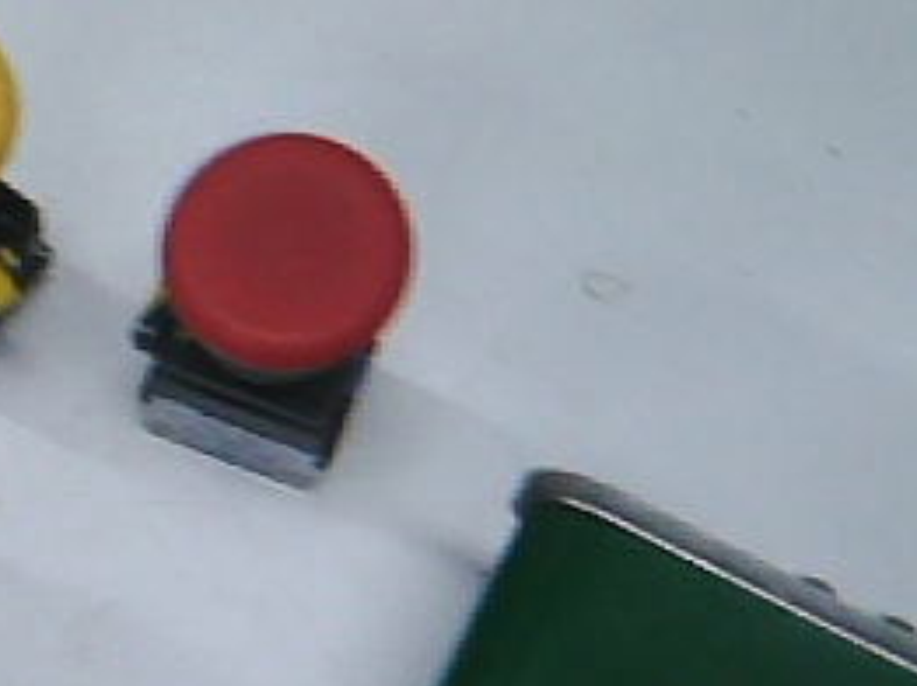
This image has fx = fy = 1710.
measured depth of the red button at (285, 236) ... 25.5 centimeters
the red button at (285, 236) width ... 3.7 centimeters
